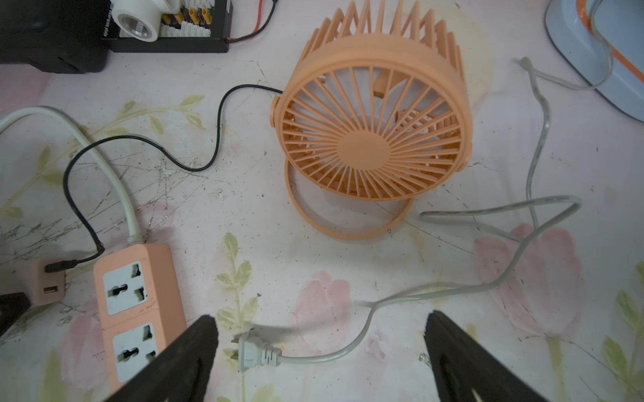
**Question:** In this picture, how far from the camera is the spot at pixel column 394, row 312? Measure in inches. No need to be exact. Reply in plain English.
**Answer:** Depth: 9 inches.

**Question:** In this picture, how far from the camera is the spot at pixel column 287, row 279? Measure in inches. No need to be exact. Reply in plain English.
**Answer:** Depth: 9 inches.

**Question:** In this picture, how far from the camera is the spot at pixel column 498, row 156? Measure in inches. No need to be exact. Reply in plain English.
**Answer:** Depth: 10 inches.

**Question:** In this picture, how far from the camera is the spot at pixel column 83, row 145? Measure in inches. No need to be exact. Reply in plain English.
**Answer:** Depth: 10 inches.

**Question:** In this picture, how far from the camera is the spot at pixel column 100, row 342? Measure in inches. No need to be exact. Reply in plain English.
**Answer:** Depth: 8 inches.

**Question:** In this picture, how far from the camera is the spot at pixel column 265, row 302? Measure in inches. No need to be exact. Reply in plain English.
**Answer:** Depth: 9 inches.

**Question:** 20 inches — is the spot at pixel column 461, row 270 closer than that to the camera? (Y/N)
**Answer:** Y

